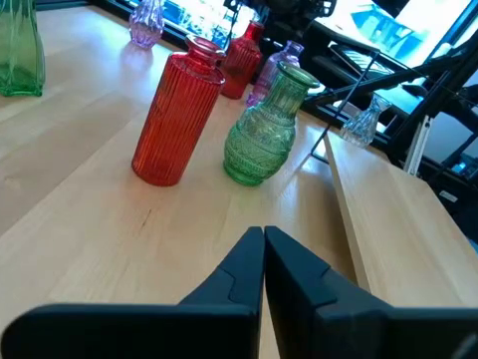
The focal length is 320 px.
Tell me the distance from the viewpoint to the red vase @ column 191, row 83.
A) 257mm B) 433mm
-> A) 257mm
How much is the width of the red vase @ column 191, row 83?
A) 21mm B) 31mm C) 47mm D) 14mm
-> C) 47mm
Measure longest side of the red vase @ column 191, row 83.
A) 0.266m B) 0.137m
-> B) 0.137m
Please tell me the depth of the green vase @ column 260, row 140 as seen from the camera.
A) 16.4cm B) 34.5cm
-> B) 34.5cm
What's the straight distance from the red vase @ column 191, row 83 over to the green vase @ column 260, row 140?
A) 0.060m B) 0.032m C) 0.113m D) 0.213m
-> C) 0.113m
